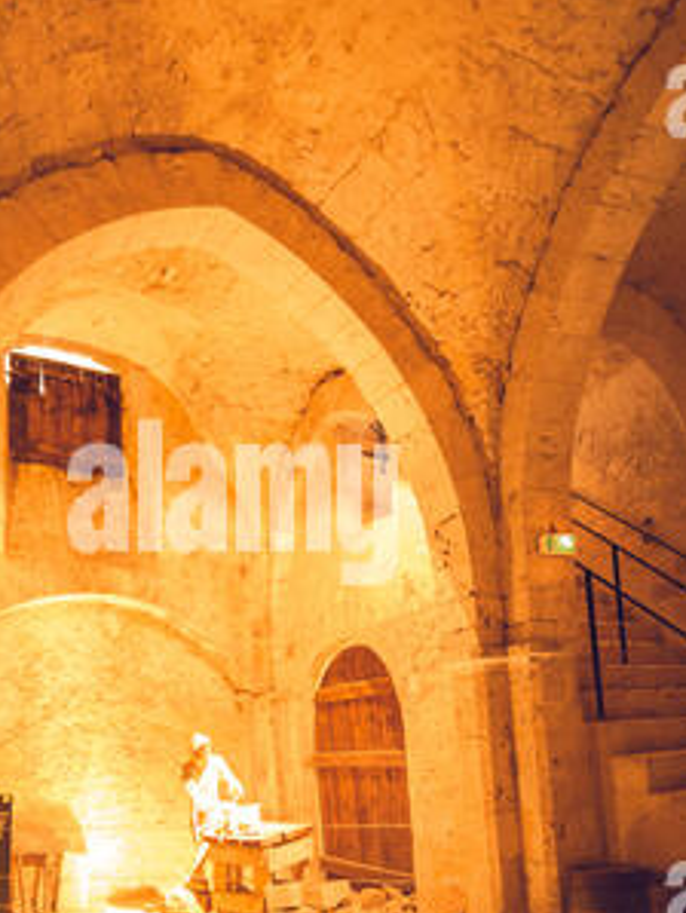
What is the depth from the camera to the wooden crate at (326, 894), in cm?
693.8
